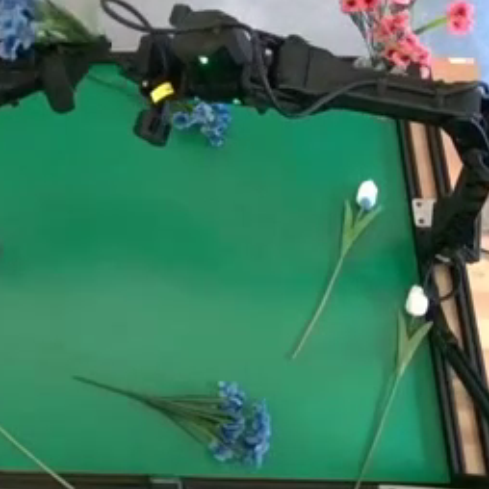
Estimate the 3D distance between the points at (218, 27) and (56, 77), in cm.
19.0
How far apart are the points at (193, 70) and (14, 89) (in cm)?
22.0
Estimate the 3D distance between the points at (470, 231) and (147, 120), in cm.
51.1
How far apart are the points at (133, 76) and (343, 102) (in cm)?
27.5
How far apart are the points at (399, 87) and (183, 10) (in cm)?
27.8
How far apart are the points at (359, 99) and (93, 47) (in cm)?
32.7
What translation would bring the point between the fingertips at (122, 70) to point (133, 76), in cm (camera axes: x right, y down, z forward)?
1.7, 1.2, -3.0
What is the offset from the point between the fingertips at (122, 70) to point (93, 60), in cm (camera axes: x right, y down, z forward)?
-3.3, -0.3, -6.3
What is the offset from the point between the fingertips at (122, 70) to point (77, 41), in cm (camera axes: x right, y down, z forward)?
-5.5, -3.1, -4.6
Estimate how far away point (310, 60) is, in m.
0.68
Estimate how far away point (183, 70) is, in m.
0.74
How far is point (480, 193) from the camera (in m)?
0.79
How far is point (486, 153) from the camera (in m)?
0.67
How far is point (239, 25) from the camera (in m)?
0.64
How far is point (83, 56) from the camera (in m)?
0.77
